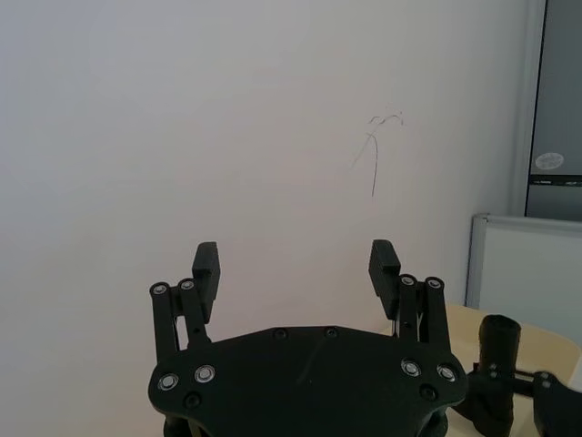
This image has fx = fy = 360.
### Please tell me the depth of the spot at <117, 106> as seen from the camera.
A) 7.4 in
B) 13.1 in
B

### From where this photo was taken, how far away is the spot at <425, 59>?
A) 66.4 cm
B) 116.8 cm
A

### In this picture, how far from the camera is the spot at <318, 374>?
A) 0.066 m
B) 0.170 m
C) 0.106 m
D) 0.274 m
C

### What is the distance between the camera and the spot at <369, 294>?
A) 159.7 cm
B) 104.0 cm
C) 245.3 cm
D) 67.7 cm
D

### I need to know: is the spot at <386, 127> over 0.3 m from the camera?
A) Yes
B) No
A

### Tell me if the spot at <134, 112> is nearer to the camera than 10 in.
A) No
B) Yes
A

